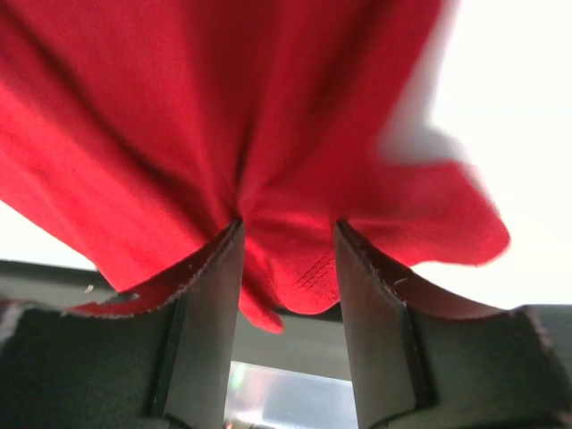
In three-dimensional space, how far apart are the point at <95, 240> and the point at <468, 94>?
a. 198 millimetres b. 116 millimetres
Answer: a
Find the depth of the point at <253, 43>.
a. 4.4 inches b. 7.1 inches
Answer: a
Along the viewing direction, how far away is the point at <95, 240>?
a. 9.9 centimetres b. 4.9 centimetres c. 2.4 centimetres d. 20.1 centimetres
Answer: d
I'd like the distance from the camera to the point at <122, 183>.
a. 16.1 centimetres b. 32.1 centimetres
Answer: a
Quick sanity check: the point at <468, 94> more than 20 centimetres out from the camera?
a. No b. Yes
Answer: a
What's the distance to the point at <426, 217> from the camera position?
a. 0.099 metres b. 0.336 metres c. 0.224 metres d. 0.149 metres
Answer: d
